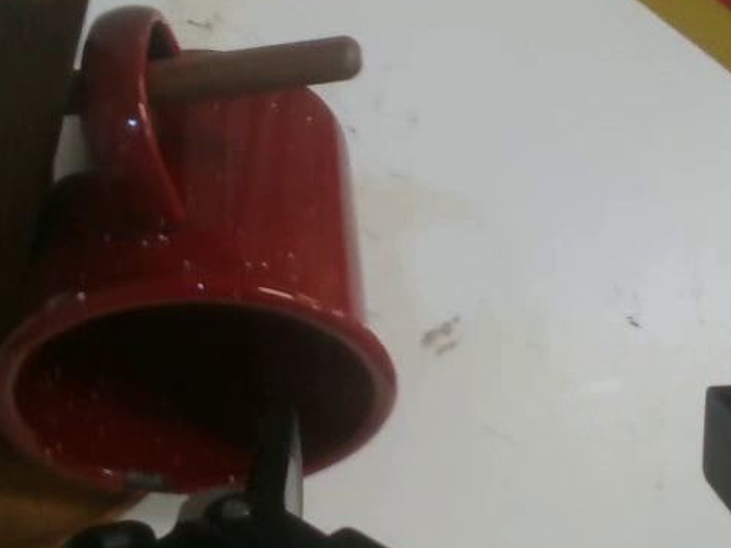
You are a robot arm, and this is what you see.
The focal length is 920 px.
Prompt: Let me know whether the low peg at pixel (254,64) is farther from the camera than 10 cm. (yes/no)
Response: Yes

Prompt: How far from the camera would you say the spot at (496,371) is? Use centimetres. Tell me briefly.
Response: Somewhere near 38.0 cm.

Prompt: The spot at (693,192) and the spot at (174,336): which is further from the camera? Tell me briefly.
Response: Looks like the spot at (693,192).

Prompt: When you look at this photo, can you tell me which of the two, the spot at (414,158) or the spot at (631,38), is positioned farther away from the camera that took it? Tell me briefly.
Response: The spot at (631,38) sits farther back.

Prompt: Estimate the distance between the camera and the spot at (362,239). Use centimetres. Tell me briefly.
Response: Approximately 38.5 cm.

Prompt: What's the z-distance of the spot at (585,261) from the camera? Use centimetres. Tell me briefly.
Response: Close to 43.4 cm.

